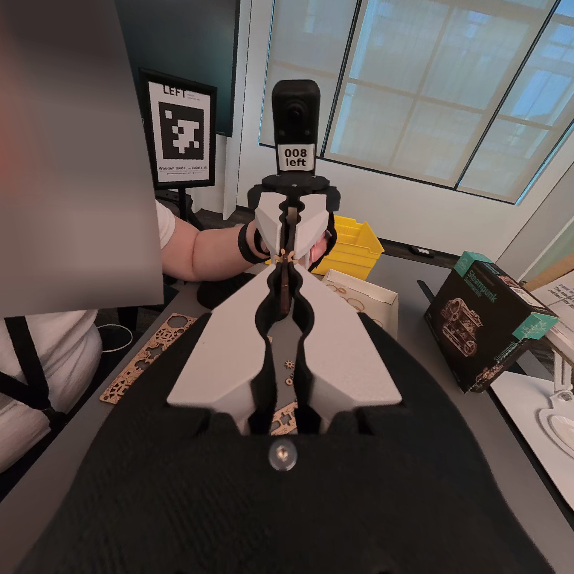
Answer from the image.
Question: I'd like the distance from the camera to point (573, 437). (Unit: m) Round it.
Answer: 0.4

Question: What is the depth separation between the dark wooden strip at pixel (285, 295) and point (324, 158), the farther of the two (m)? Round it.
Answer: 2.5

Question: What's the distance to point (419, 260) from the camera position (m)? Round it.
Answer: 2.8

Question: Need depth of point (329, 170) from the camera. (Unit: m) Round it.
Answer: 2.7

